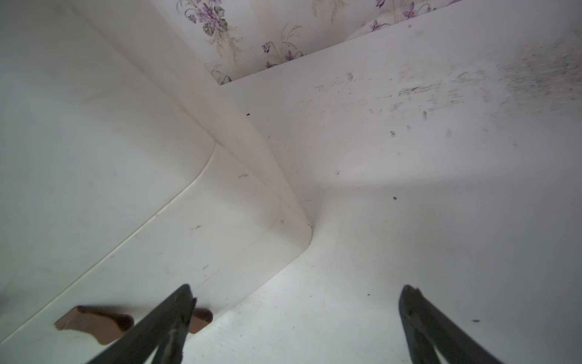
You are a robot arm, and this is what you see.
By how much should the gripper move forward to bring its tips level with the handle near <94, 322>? 1.6 centimetres in the pointing direction.
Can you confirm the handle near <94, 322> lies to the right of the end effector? no
